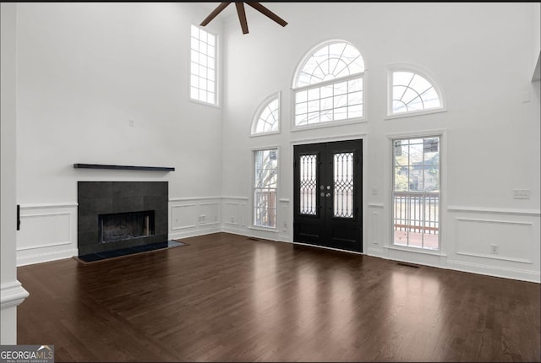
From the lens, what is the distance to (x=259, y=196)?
717 centimetres

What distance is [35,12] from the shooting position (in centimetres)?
491

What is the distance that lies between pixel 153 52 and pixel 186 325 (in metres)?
5.52

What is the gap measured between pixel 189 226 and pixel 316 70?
4248 mm

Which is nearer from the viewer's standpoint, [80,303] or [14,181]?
[14,181]

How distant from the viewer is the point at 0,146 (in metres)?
1.50

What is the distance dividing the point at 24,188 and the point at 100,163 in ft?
3.87

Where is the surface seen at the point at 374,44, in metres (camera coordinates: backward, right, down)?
(-5.49, 1.77, -2.35)

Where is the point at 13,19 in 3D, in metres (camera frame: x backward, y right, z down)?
(-1.54, -1.23, -0.78)

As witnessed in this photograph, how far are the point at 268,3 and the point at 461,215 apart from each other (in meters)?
5.39

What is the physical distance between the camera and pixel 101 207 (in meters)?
5.65

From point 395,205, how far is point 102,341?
4451 millimetres

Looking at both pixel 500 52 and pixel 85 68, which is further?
pixel 85 68

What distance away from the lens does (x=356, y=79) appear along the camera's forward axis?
18.9 feet

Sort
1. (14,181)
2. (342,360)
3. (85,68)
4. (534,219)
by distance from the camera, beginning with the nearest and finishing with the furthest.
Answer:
(14,181) < (342,360) < (534,219) < (85,68)

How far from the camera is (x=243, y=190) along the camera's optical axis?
7387mm

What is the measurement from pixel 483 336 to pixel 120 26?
6966 mm

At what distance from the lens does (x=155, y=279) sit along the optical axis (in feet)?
13.6

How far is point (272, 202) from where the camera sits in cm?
695

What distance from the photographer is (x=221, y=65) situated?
782cm

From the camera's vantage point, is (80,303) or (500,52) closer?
(80,303)

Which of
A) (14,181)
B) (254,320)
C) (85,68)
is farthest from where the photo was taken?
(85,68)

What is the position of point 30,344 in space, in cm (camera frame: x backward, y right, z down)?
(-249, -187, 127)
